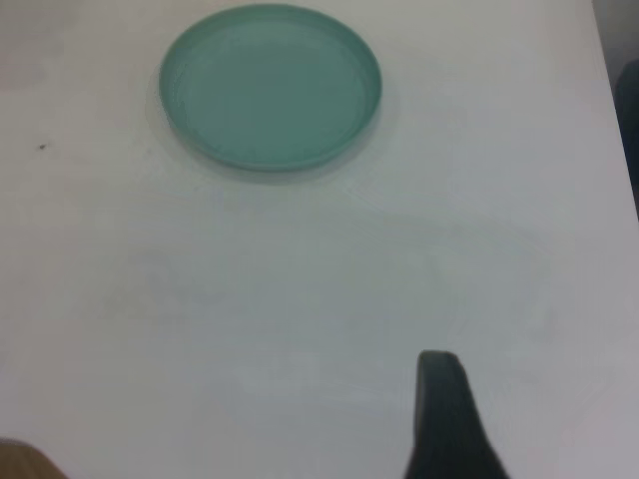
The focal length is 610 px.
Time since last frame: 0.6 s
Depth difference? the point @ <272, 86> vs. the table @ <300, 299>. The point @ <272, 86> sits 11.0cm further back.
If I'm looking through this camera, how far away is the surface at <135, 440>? It's roughly 41.3cm from the lens.
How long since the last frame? 0.6 s
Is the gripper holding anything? No, the gripper doesn't appear to be holding anything.
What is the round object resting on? A pale tabletop.
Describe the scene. A pale, smooth tabletop fills most of the view, with a round green dish-like object resting near the top. A dark gripper finger reaches in from the bottom, and part of something brown shows in the lower left corner. A dark area is visible past the table's edge on the right.
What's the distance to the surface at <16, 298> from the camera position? Estimated at 46.3cm.
